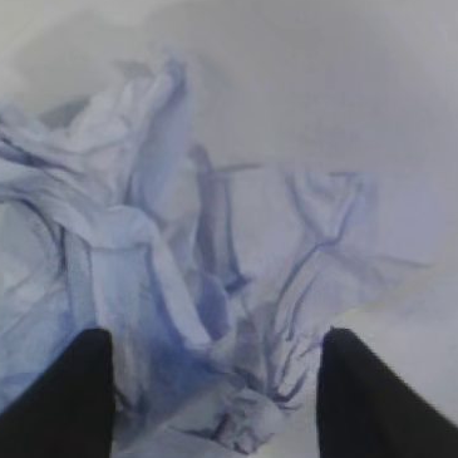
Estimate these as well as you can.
How far must the arm move sideways so the gripper is aligned with the crumpled waste paper at <168, 246>?
=> Roughly 10 millimetres to the left for the crumpled waste paper at <168, 246>.
How far forward along the approach axis does the crumpled waste paper at <168, 246> sit relative to the gripper's fingertips?
=> About 16 millimetres.
Looking at the wrist camera feed, what's the up/down separation between the crumpled waste paper at <168, 246> and the gripper's pointing line?
=> Shift 20 millimetres up to line up.
